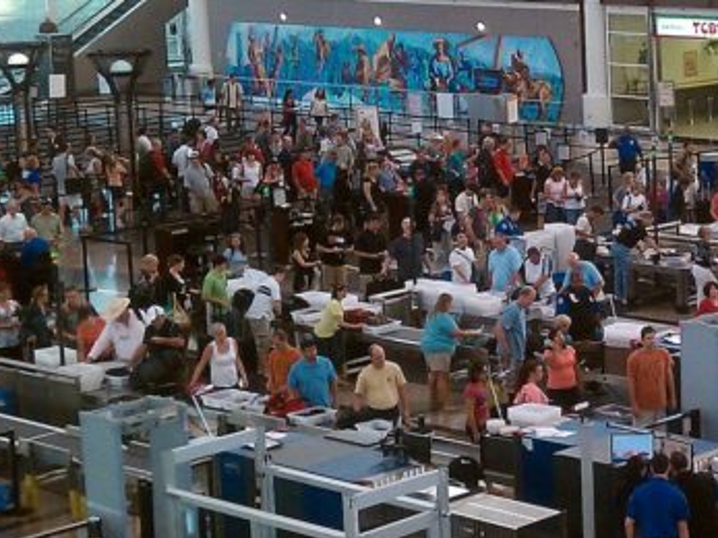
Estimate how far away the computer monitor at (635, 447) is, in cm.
1687.5
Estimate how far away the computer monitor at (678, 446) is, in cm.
1695.3
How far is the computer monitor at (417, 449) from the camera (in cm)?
1701.6
